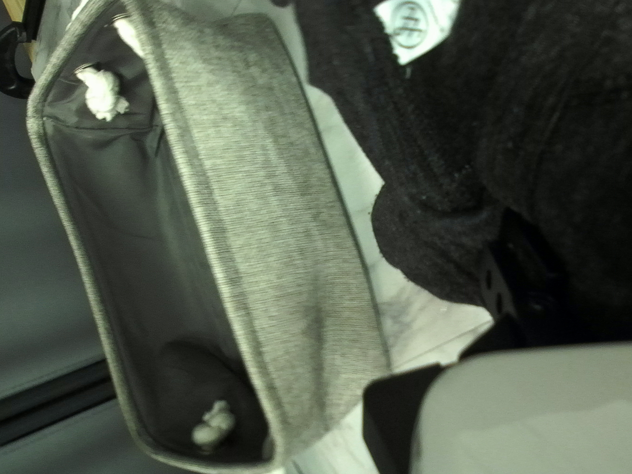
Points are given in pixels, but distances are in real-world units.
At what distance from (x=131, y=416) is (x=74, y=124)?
250mm

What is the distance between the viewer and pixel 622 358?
0.071 meters

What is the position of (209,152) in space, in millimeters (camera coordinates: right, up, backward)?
(-62, 49, -287)

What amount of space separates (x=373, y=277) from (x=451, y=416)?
0.918ft

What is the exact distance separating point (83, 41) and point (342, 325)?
267 millimetres

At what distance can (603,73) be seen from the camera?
95 millimetres

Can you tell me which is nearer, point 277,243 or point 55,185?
point 277,243

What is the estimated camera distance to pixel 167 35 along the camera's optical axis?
28.6 centimetres

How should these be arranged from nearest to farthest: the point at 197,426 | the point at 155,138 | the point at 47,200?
the point at 197,426 < the point at 155,138 < the point at 47,200

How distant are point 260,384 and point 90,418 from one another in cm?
39.6

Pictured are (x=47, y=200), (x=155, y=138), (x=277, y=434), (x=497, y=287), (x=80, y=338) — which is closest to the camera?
(x=497, y=287)

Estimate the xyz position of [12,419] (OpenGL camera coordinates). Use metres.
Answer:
(-0.321, -0.195, -0.528)

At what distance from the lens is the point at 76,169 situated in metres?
0.432

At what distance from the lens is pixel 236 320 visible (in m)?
0.277

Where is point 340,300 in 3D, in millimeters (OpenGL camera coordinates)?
(17, -44, -325)

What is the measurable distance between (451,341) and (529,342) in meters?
0.223

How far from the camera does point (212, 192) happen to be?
284 millimetres

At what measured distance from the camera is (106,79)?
0.394 metres

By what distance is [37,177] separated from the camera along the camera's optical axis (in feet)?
2.307

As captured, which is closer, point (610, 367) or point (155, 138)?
point (610, 367)

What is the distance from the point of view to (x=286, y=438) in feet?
0.905

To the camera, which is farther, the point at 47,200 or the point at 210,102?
the point at 47,200

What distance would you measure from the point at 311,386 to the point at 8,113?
68.2 cm
